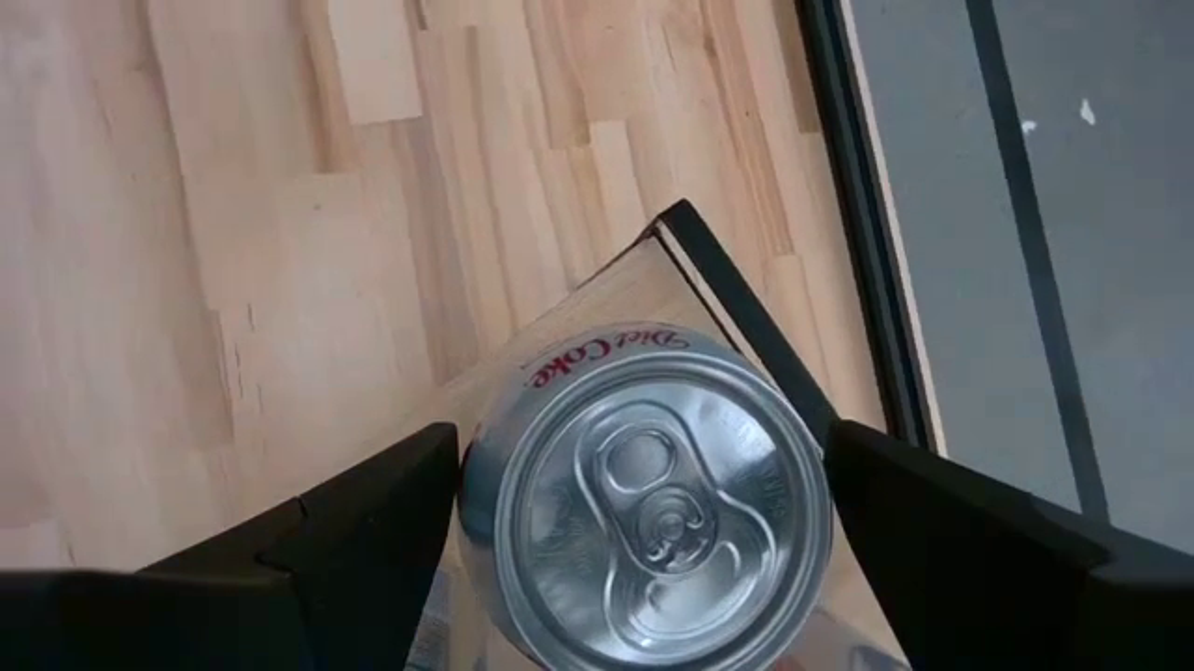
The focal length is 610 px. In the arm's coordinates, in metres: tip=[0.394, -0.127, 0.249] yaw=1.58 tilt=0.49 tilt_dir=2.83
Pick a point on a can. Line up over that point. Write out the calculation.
Can: pixel (644, 504)
Where the gripper would land: (649, 442)
Error right in the image ≈ -0.006 m
Error up in the image ≈ -0.008 m
Image right, in the arm's axes = (cos(yaw), sin(yaw)) = (cos(1.58), sin(1.58)) = (-0.009, 1.000)
Image up, in the arm's axes = (-sin(yaw), cos(yaw)) = (-1.000, -0.009)
Move = error right * image right + error up * image up = -0.006 * (-0.009, 1.000) + (-0.008) * (-1.000, -0.009) = (0.008, -0.006) m
New position = tip + move = (0.394, -0.127) + (0.008, -0.006) = (0.402, -0.133) m
Length of the move = sqrt(0.008^2 + (-0.006)^2) = 0.010 m
Lined up before the move (within 0.02 m)? 0.010 < 0.02, so yes
